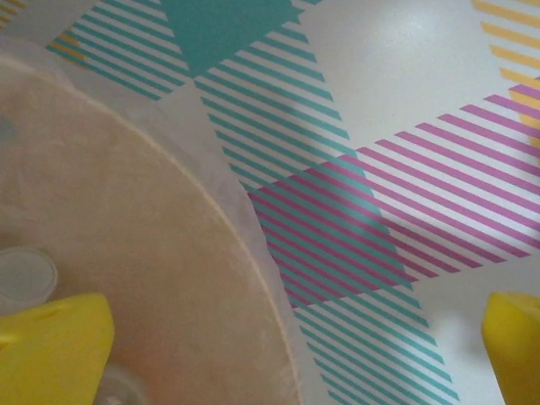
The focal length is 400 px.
### Camera view: the white cap located at <13, 279> left or right of the gripper?
a: left
b: right
a: left

### How far is the white cap located at <13, 279> in front of your fingers, counting only the gripper's forward direction?
a: 0.079 m
b: 0.040 m
a: 0.079 m

